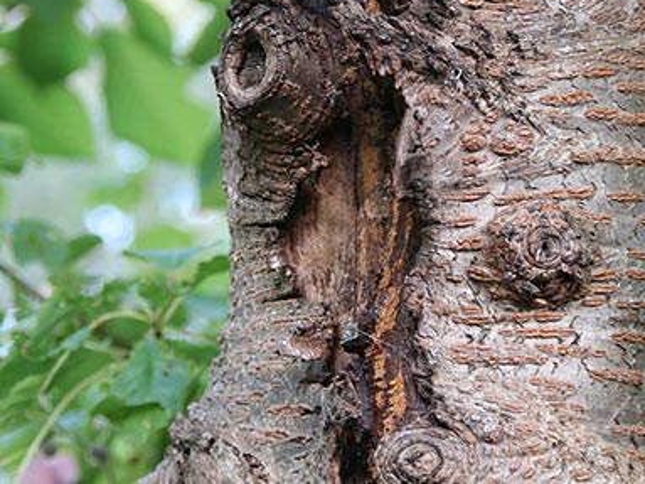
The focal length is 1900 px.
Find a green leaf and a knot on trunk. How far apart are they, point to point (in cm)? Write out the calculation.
Green leaf: pixel (152, 100), depth ~ 130.7 cm
Knot on trunk: pixel (282, 73), depth ~ 78.8 cm
Offset in the image plane ~ 12.5 cm
Depth offset = 130.7 - 78.8 = 51.9 cm
Total distance = sqrt(offset in the image plane**2 + depth offset**2) = sqrt(12.5**2 + 51.9**2) = 53.4 cm
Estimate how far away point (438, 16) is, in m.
0.80
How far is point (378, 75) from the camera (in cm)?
79.5
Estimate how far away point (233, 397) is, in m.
0.81
